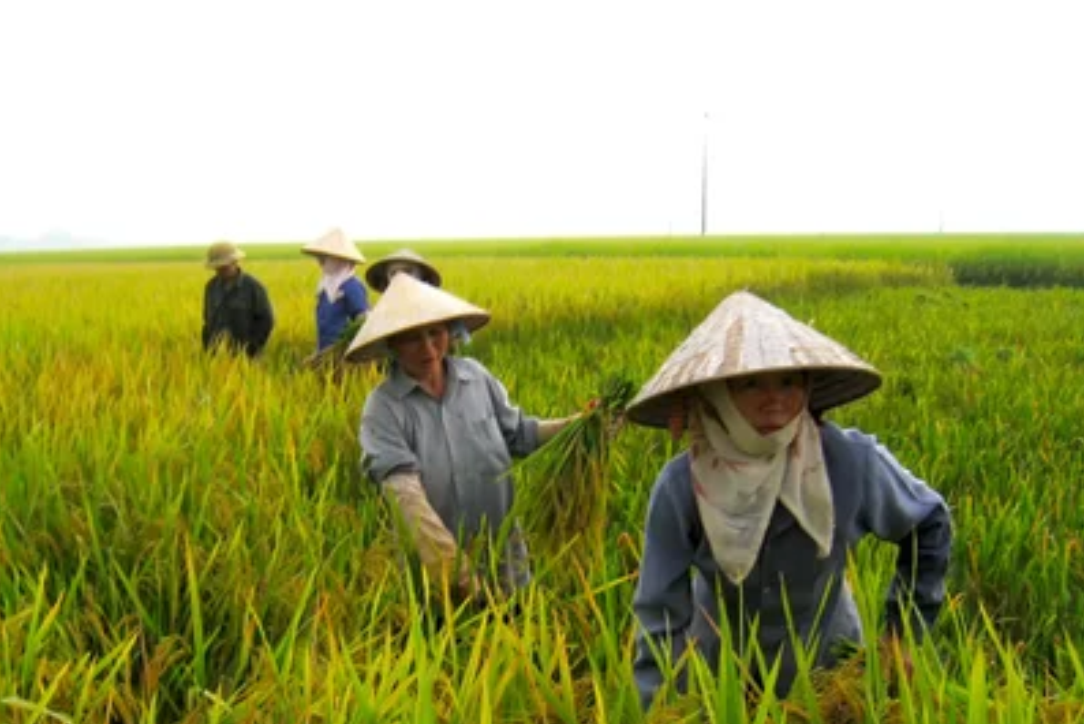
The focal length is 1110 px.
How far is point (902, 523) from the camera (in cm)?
207.8
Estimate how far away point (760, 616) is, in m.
2.121
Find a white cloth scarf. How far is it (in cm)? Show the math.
Pixel: (754, 479)
Edges: (708, 383), (817, 555)
Size in pixels = √((817 - 708)² + (555 - 383)²) = 204 px
True size ≈ 36.3 cm
Distance = focal length · true size / size in pixels = 1110 · 36.3 / 204 = 197.5 cm
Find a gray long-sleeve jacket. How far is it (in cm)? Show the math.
Pixel: (787, 566)
Edges: (637, 618), (948, 514)
Size in pixels = √((948 - 637)² + (618 - 514)²) = 328 px
True size ≈ 61.9 cm
Distance = focal length · true size / size in pixels = 1110 · 61.9 / 328 = 209.5 cm
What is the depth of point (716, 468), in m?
2.006
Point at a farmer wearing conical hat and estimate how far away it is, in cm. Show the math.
Pixel: (771, 506)
Edges: (760, 299), (782, 692)
Size in pixels = √((782 - 760)² + (692 - 299)²) = 394 px
True size ≈ 72.0 cm
Distance = focal length · true size / size in pixels = 1110 · 72.0 / 394 = 202.8 cm
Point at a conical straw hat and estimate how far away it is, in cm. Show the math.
Pixel: (754, 353)
Edges: (640, 389), (872, 367)
Size in pixels = √((872 - 640)² + (389 - 367)²) = 233 px
True size ≈ 39.2 cm
Distance = focal length · true size / size in pixels = 1110 · 39.2 / 233 = 186.7 cm
